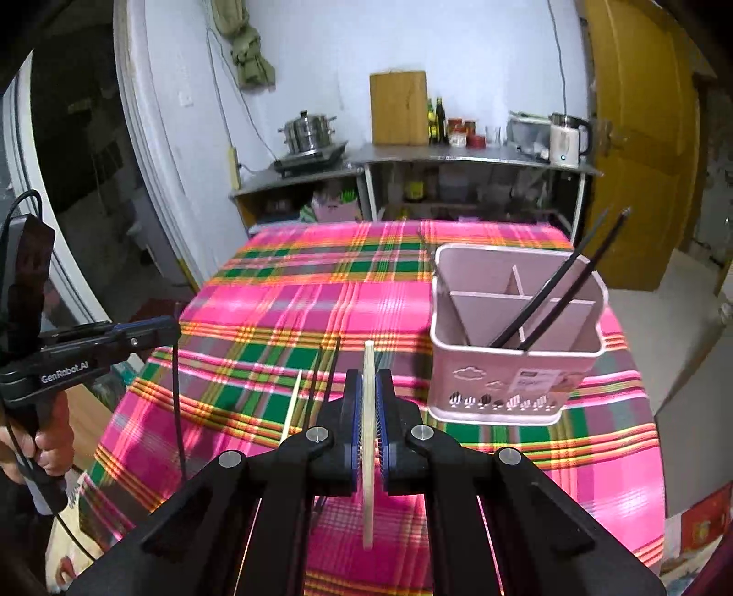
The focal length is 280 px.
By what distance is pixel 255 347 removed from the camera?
0.380 meters

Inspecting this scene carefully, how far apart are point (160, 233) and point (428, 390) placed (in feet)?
6.524

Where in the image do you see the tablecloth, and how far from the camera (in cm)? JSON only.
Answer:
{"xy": [293, 294], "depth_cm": 46.2}

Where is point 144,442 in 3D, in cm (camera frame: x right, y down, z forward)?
(-30.7, 18.6, 26.8)

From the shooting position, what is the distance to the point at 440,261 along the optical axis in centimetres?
24.1

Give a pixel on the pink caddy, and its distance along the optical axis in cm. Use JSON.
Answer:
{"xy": [513, 367], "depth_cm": 19.0}

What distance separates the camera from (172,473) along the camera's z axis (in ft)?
0.778

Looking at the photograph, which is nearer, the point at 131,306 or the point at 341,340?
the point at 341,340

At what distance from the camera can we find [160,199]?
1016mm

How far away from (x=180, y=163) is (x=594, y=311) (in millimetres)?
1451

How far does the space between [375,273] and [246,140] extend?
1427mm

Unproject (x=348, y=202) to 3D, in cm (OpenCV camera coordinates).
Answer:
(-7.5, -49.3, 125.6)

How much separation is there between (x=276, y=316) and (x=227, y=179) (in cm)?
123.1

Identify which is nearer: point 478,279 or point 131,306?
point 478,279

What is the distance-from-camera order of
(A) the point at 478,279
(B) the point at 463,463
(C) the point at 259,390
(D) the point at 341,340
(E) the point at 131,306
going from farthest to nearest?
(E) the point at 131,306, (D) the point at 341,340, (C) the point at 259,390, (A) the point at 478,279, (B) the point at 463,463

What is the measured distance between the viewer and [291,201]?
4.762ft

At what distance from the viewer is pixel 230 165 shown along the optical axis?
4.031ft

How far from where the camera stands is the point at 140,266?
8.344 ft

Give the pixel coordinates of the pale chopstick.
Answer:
(368,440)

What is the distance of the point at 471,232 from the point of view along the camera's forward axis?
1.784 ft
